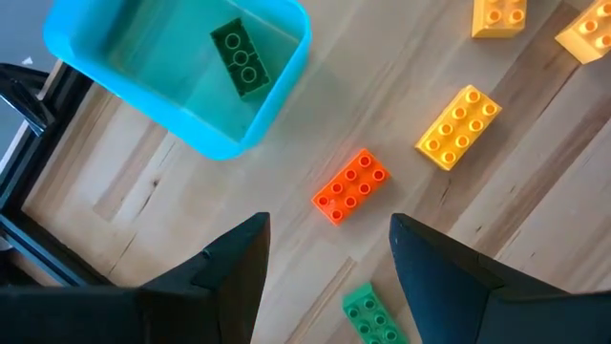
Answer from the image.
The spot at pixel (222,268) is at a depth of 6.6 cm.
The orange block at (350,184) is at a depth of 26.1 cm.
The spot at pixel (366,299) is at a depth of 26.7 cm.
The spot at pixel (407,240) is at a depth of 9.3 cm.
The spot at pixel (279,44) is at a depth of 28.2 cm.
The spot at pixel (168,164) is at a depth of 30.4 cm.
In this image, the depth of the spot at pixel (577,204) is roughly 25.7 cm.
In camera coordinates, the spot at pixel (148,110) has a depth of 24.1 cm.
